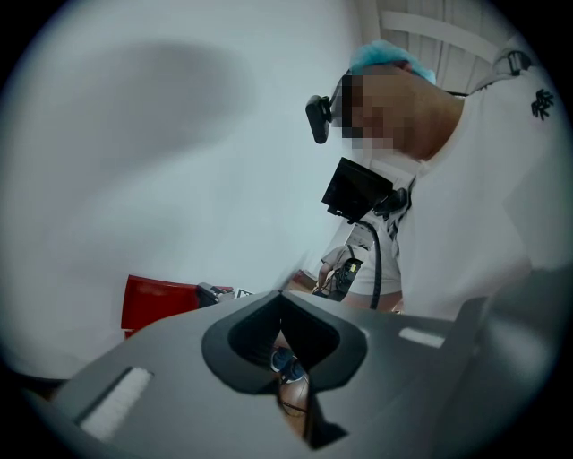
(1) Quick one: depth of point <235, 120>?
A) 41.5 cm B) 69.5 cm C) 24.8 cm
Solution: C
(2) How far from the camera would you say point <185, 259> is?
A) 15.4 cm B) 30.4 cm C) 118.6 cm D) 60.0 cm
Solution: B
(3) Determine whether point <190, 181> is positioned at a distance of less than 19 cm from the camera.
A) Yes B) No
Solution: B
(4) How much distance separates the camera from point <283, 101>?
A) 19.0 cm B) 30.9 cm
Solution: B
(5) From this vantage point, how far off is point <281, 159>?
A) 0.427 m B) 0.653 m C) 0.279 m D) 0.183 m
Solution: A
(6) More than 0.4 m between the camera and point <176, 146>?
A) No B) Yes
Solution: A
